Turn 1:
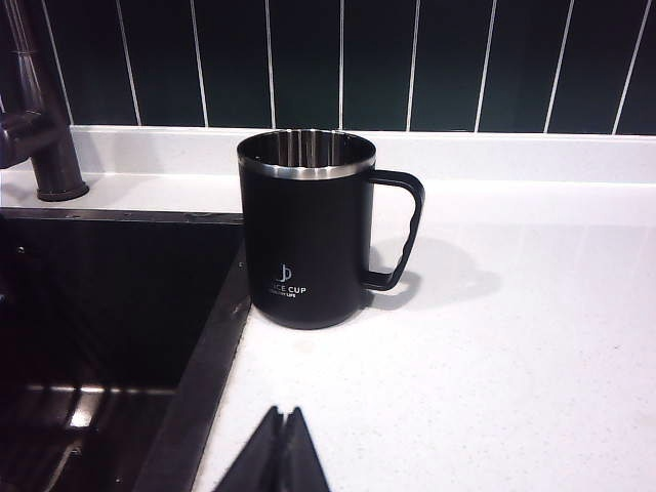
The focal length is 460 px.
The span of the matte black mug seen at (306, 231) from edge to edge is 10.6 cm.
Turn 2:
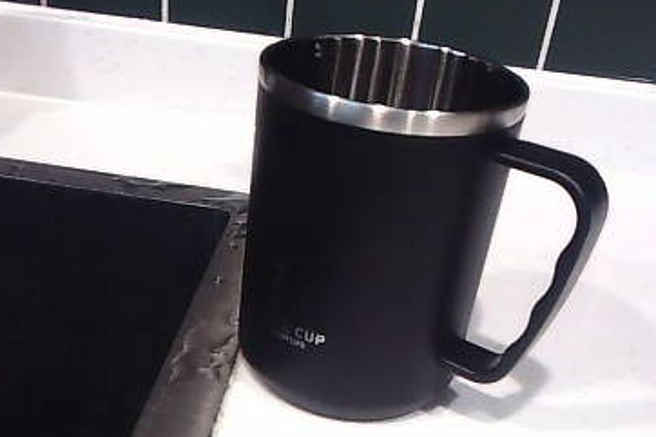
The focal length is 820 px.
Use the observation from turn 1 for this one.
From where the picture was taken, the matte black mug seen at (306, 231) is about 26.2 cm away.
